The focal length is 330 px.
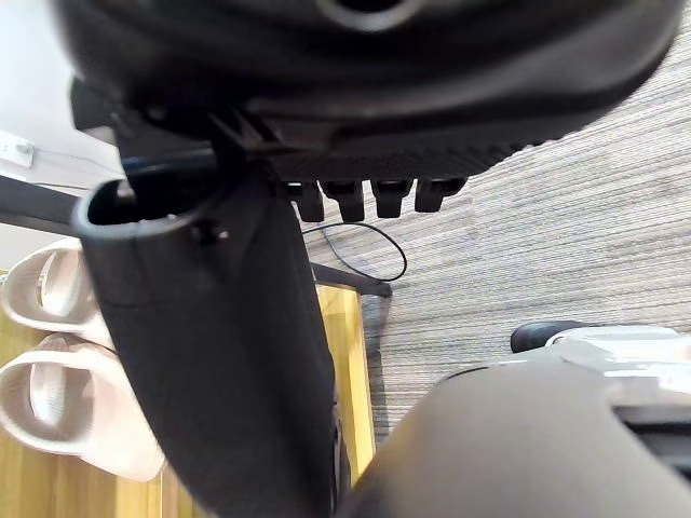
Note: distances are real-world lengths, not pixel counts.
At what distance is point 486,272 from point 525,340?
0.125 meters

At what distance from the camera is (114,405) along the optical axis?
0.244 m

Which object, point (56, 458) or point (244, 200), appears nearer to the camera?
point (244, 200)

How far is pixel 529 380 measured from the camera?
0.094 meters

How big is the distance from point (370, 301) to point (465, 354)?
21.1cm

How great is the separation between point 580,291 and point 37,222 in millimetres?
621

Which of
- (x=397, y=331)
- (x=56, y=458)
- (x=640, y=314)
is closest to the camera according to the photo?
(x=56, y=458)

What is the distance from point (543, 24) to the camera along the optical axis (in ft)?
0.129

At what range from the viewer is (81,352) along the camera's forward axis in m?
0.273

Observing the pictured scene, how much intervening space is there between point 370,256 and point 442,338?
0.222 metres

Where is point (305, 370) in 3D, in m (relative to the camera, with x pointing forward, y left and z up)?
(0.061, 0.009, -0.020)

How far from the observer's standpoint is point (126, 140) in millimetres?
50

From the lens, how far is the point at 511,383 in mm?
93

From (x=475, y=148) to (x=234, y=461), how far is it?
0.227 ft

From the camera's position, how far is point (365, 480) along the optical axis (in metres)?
0.068

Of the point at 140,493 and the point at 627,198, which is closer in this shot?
the point at 140,493

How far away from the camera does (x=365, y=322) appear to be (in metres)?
0.679

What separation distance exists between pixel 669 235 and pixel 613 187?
3.93 inches

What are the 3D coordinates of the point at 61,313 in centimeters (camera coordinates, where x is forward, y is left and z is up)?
(29.4, 26.7, -4.6)

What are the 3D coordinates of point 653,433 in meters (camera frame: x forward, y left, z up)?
(0.073, -0.069, -0.039)

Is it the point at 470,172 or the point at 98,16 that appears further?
the point at 470,172

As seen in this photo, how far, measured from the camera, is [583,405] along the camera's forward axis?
0.079 metres

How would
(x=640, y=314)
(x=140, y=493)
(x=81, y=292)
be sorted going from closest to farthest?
(x=140, y=493)
(x=81, y=292)
(x=640, y=314)
